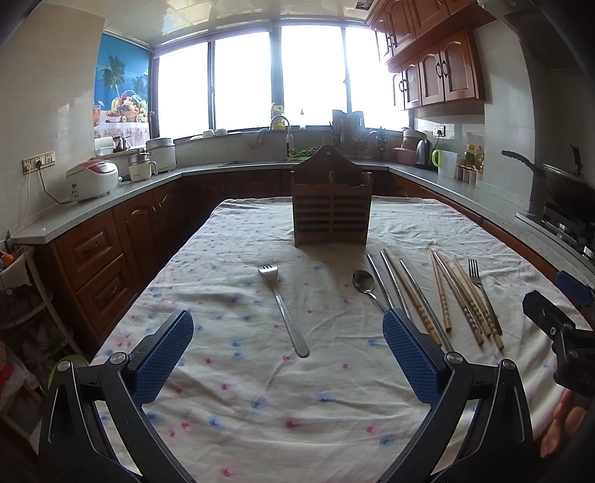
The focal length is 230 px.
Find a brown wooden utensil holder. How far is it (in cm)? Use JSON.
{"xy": [331, 208], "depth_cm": 39.9}
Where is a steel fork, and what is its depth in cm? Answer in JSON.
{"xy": [285, 310], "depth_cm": 26.8}
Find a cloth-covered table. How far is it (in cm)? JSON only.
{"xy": [260, 409], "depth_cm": 15.2}
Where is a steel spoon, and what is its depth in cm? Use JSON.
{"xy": [366, 284], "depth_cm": 30.0}
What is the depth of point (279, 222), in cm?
54.6
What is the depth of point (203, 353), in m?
0.20
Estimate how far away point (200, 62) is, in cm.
166.9
